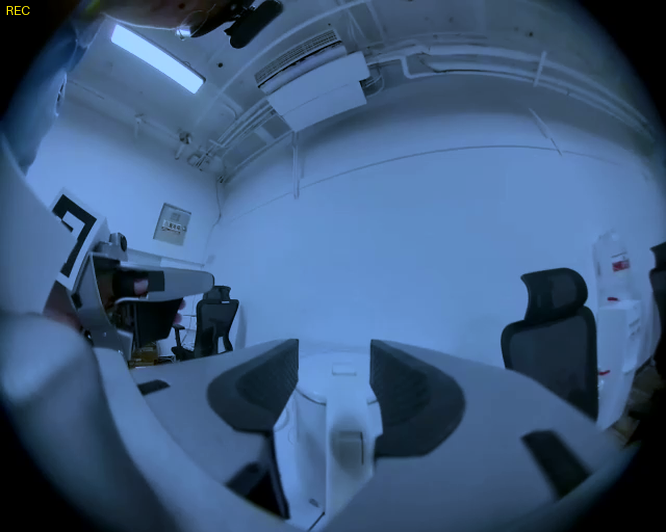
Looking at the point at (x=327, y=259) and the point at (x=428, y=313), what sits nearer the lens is the point at (x=428, y=313).
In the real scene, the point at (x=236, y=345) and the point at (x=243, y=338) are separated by 0.16 m, point to point.
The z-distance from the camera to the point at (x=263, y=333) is 1.28 m.
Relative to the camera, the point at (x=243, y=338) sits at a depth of 1.40 m.
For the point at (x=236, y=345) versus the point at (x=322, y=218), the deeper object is the point at (x=236, y=345).
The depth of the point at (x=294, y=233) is 1.33 m.
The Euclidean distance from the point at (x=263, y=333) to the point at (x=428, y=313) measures 1.31 m.
